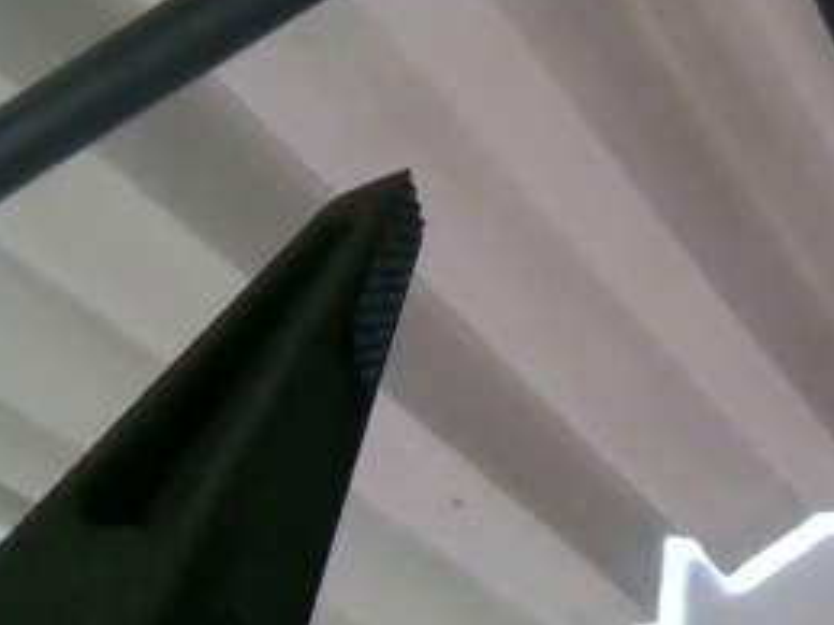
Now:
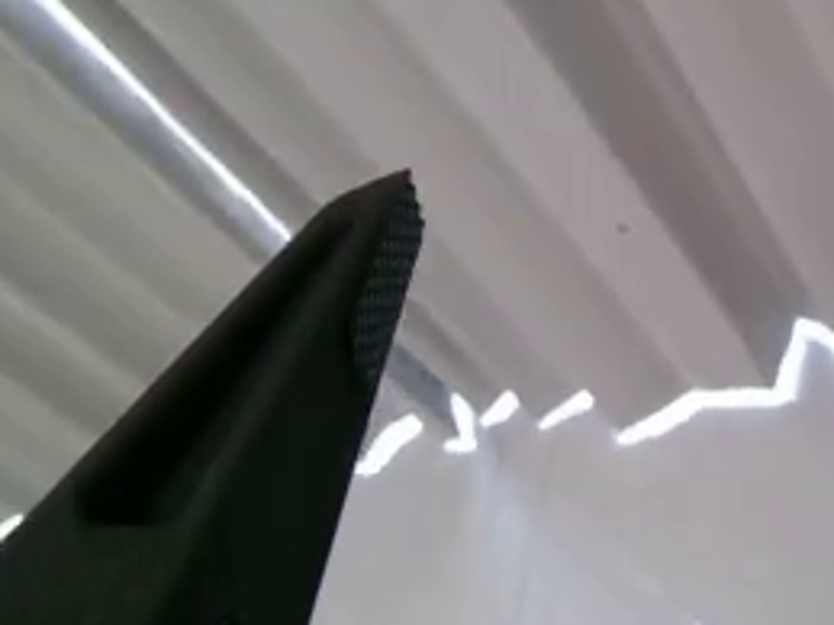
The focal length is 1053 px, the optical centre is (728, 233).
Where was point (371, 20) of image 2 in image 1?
[134, 354]
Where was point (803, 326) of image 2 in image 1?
[675, 547]
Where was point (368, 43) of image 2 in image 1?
[136, 377]
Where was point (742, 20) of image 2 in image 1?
[533, 271]
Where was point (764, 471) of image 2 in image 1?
out of view
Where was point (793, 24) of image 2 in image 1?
[586, 263]
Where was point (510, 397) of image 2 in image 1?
out of view
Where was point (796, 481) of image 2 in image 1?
out of view
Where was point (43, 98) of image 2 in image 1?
out of view
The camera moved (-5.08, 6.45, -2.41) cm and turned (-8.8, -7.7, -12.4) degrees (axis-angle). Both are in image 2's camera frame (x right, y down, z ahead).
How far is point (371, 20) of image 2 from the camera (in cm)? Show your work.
Same point in image 1: (134, 354)
Lens distortion: small
Corrected for the turn = (134, 354) rotated by (8.8, 7.7, 12.4) degrees = (312, 82)
Shift in y = 82 - 20 = 62 px
Pixels from centre = 82 - 233 = -151 px
Depth = (focal length × move down - pixels from centre × move ahead) / shift = (1053 × 6.45 - (-151) × (-2.41)) / 62 = (6791.85 - 363.91) / 62 = 6427.94 / 62 = 103.7 cm
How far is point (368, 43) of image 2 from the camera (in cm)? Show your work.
Same point in image 1: (136, 377)
Lens distortion: small
Corrected for the turn = (136, 377) rotated by (8.8, 7.7, 12.4) degrees = (311, 104)
Shift in y = 104 - 43 = 61 px
Pixels from centre = 104 - 233 = -129 px
Depth = (focal length × move down - pixels from centre × move ahead) / shift = (1053 × 6.45 - (-129) × (-2.41)) / 61 = (6791.85 - 310.89) / 61 = 6480.96 / 61 = 106.2 cm
